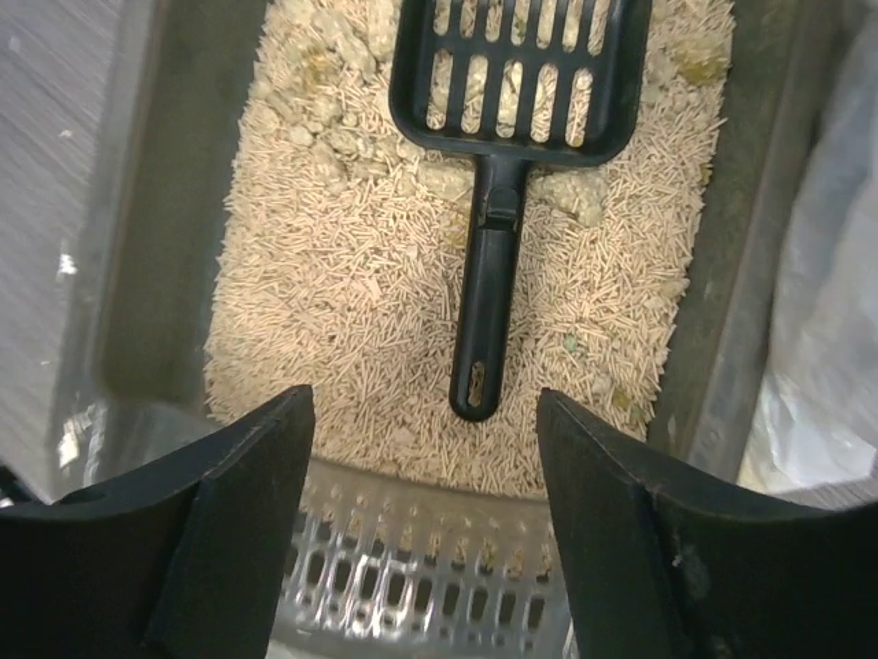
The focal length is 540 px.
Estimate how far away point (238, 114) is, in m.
0.264
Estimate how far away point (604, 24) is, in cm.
23.9
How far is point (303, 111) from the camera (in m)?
0.259
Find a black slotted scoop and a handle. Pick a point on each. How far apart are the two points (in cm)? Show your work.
Black slotted scoop: at (613, 65), depth ≈ 23.2 cm
Handle: at (501, 177), depth ≈ 22.1 cm
Gap across the image ≈ 7.3 cm
Depth gap = 23.2 − 22.1 = 1.1 cm
Straight-line distance = √(gap across the image² + depth gap²) = √(7.3² + 1.1²) = 7.4 cm
